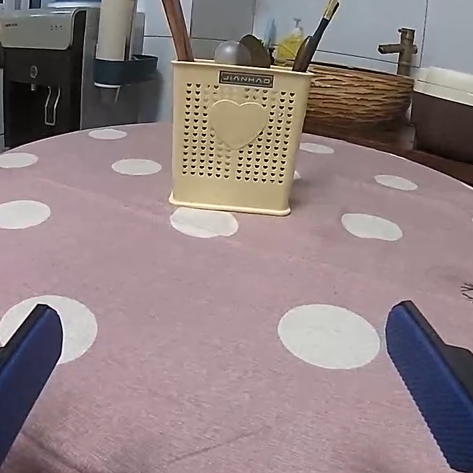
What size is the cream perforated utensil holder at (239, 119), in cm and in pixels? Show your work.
True size ≈ 15.3 cm
Edge pixels: (228, 210), (242, 66)
Size in the image = √((242 - 228)² + (210 - 66)²) = 145 px
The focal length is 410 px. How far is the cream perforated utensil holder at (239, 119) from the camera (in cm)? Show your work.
Distance from the camera = focal length · true size / size in the image = 410 · 15.3 / 145 = 43.3 cm
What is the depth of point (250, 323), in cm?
26.5
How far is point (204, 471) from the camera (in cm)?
15.6
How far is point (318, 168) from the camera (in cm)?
62.3
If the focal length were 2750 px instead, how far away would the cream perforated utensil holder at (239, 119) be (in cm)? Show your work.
Distance from the camera = focal length · true size / size in the image = 2750 · 15.3 / 145 = 290.2 cm
